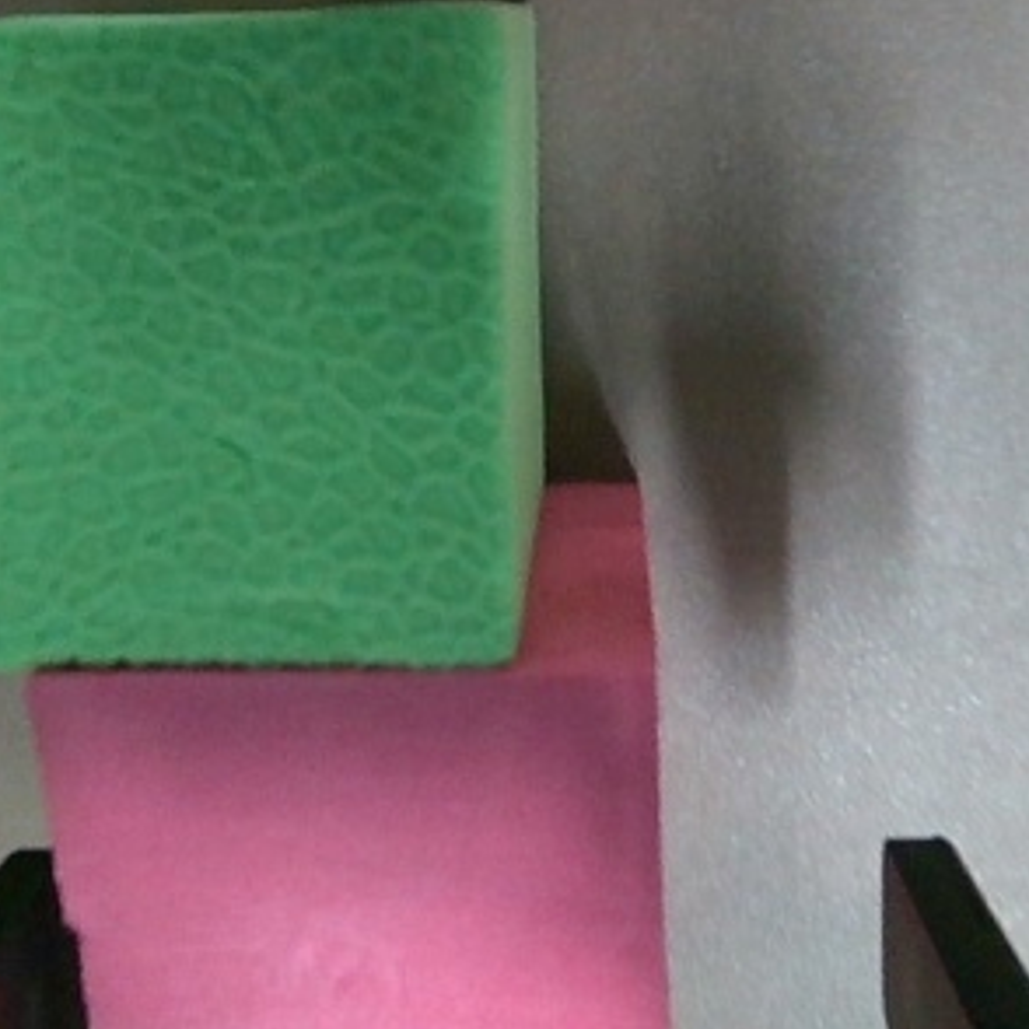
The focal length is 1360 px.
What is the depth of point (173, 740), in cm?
12.3
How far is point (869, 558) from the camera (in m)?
0.183
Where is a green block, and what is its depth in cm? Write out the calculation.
Position in the image: (183, 281)
Edge pixels: (168, 20), (182, 664)
Size in the image = sqrt((182 - 168)^2 + (664 - 20)^2) = 644 px
Real size ≈ 5.7 cm
Distance from the camera = focal length * real size / size in the image = 1360 * 5.7 / 644 = 12.0 cm
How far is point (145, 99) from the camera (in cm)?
11.4
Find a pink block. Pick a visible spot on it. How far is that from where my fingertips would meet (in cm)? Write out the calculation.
Where the fingertips would meet: pixel (486, 859), depth ≈ 16.4 cm
Pink block: pixel (362, 894), depth ≈ 12.5 cm
Forward = object depth - fingertip depth = 12.5 - 16.4 = -3.9 cm
Right of the fingertips ≈ -0.9 cm
Down from the fingertips ≈ -1.1 cm
Total distance = sqrt(forward^2 + right^2 + down^2) = sqrt((-3.9)^2 + (-0.9)^2 + (-1.1)^2) = 4.2 cm
